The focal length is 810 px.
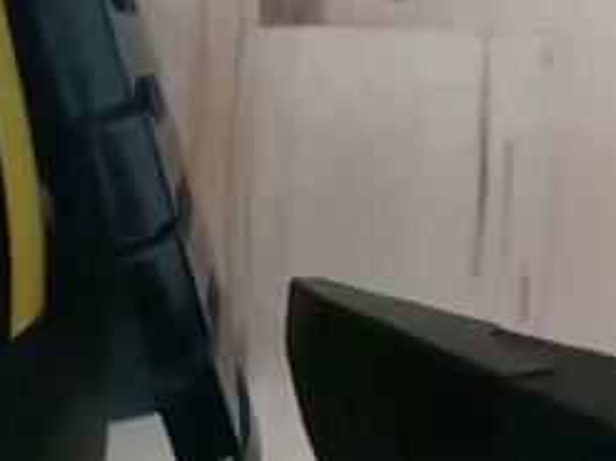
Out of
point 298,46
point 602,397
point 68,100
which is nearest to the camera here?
point 602,397

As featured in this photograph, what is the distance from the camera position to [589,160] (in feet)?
0.434

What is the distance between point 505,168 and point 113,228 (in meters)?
0.063

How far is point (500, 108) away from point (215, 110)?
0.139 feet

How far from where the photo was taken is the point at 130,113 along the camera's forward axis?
0.317 ft

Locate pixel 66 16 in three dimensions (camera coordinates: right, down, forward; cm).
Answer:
(-2.9, -2.6, 9.3)

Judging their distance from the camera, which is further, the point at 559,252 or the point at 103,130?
the point at 559,252

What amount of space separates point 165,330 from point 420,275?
47 mm

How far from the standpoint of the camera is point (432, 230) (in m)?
0.132

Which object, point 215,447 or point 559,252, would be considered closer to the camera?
point 215,447

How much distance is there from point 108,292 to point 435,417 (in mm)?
46

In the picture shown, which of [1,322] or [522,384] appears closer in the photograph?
[522,384]

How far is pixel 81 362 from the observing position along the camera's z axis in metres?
0.077

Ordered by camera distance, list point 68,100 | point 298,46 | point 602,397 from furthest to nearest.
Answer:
point 298,46 → point 68,100 → point 602,397

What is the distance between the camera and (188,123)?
0.125 m

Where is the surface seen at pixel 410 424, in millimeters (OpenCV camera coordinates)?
(8, 17, 77)

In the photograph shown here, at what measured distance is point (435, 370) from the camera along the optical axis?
78 mm

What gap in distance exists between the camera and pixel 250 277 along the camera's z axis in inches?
5.18

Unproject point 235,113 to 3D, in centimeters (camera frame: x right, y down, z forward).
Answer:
(-1.2, -1.8, 12.6)

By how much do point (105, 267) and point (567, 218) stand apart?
7.2 centimetres

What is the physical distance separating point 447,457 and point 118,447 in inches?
3.16

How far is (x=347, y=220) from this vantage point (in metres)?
0.131

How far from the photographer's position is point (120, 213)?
0.324 feet
